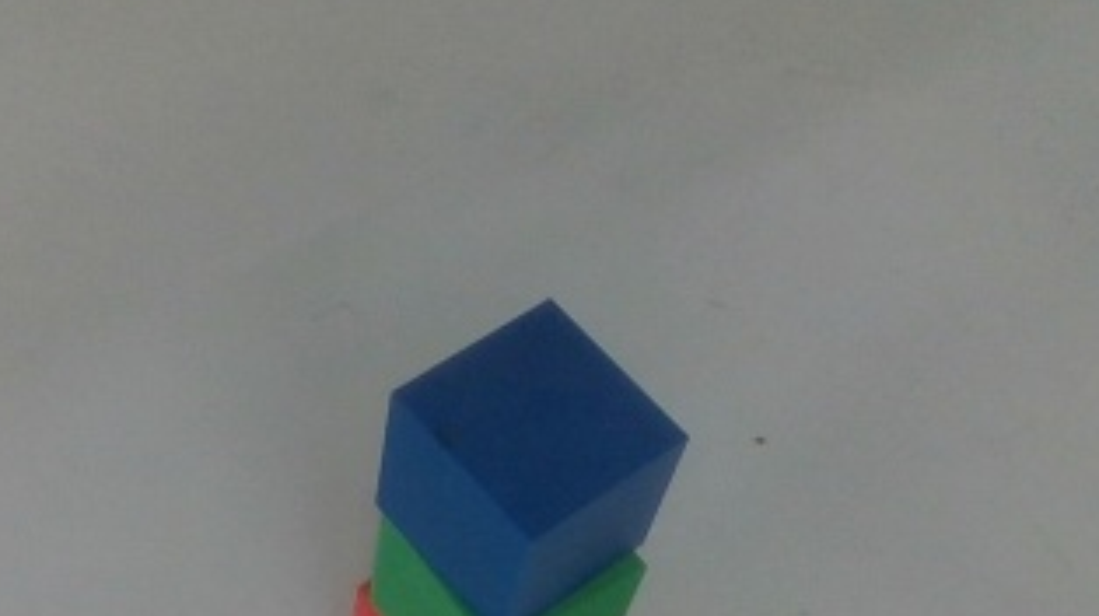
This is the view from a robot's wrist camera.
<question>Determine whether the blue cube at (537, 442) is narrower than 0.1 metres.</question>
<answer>yes</answer>
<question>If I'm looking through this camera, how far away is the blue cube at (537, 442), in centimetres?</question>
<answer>37.9 centimetres</answer>
